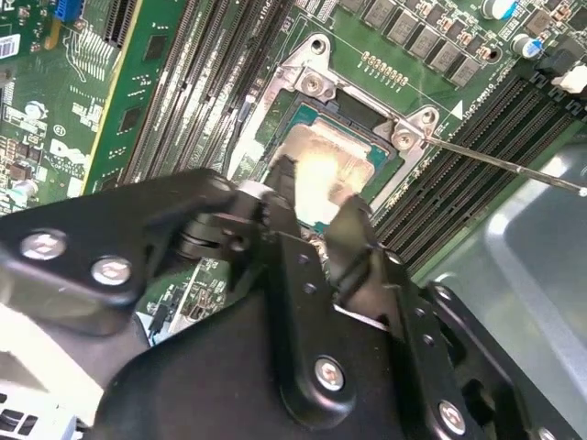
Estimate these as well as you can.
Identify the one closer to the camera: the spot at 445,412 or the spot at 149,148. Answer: The spot at 445,412.
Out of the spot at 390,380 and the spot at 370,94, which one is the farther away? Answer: The spot at 370,94.
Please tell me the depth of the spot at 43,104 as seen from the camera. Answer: About 15.5 centimetres.
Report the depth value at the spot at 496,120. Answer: About 15.6 centimetres.
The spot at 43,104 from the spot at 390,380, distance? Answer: About 17.2 centimetres.
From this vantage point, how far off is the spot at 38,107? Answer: About 15.5 centimetres.
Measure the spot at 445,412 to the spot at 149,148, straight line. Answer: About 15.0 centimetres.
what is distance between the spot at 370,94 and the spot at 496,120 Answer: About 5.7 centimetres.
